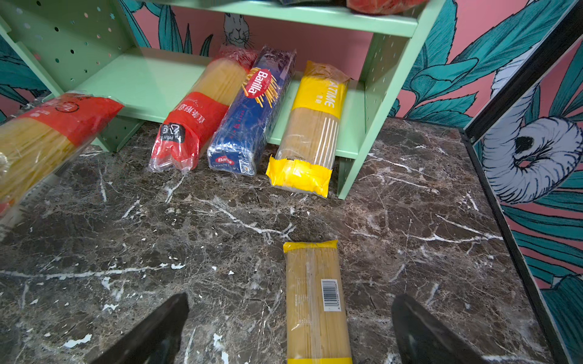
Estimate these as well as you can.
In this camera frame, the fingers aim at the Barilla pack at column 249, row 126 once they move up.
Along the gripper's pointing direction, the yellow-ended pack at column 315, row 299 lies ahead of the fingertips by 0.124 metres.
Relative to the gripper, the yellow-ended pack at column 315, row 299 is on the right.
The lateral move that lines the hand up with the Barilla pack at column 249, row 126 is 0.046 metres left.
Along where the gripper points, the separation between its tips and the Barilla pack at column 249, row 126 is 0.199 metres.
